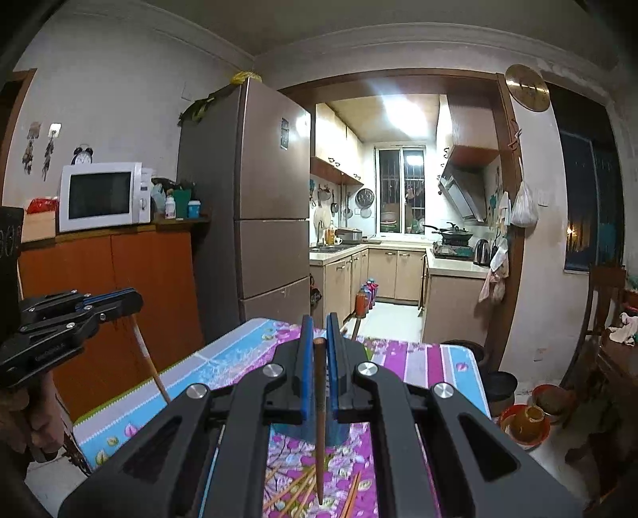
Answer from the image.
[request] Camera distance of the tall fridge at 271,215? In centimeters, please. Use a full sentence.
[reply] The tall fridge at 271,215 has a depth from the camera of 114 centimeters.
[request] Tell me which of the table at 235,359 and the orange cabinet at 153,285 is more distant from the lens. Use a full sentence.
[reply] Between the table at 235,359 and the orange cabinet at 153,285, the one lying at greater depth is the orange cabinet.
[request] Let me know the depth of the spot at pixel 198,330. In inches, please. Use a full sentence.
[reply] Along the camera's viewing axis, the spot at pixel 198,330 is 43 inches out.
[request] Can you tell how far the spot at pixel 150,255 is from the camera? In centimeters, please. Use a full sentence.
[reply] The spot at pixel 150,255 sits 83 centimeters from the camera.
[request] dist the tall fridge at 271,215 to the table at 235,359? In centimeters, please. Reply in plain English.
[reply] Straight-line distance, the tall fridge at 271,215 to the table at 235,359: 72 centimeters.
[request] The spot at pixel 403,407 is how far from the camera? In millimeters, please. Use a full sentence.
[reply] Along the camera's viewing axis, the spot at pixel 403,407 is 50 millimeters out.
